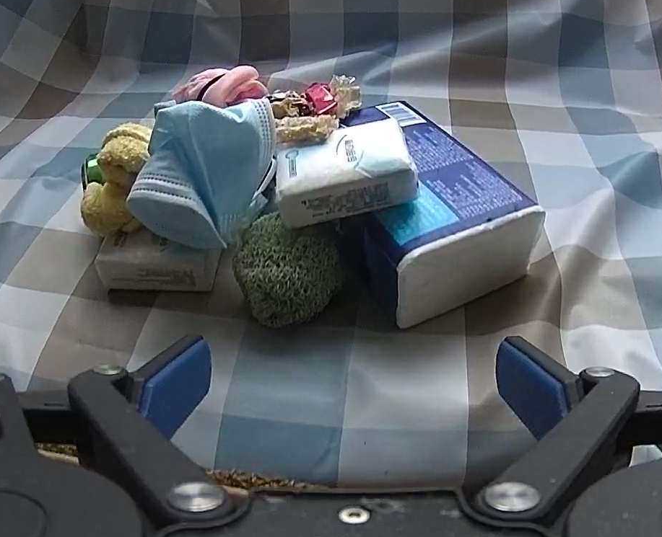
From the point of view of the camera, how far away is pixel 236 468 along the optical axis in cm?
25.7

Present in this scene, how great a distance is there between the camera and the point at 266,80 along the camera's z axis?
0.541 m

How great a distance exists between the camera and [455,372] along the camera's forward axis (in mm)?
281

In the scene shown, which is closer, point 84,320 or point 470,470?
point 470,470

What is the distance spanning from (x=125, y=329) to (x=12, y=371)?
0.265 ft

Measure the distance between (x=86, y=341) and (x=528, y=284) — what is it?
0.894 ft

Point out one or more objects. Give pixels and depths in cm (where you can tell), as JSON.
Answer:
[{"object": "blue face mask", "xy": [200, 177], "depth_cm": 28.2}, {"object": "large blue tissue box", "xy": [453, 213], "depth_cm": 28.7}, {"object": "green knitted scrubber", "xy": [286, 271], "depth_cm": 28.3}, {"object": "yellow towel roll", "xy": [117, 184]}]

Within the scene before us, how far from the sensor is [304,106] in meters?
0.324

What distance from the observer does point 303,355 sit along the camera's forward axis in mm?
295

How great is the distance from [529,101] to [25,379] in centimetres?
51.7

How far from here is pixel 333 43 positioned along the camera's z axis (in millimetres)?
580

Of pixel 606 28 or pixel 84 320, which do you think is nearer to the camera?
pixel 84 320

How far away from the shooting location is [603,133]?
465 millimetres

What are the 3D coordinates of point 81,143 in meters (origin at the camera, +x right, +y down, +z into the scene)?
(-0.251, -0.119, 0.489)

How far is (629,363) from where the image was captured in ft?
0.878

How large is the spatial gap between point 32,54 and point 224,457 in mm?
570

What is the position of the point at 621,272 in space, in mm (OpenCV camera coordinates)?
(193, 6, 324)

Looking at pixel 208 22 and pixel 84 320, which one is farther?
pixel 208 22
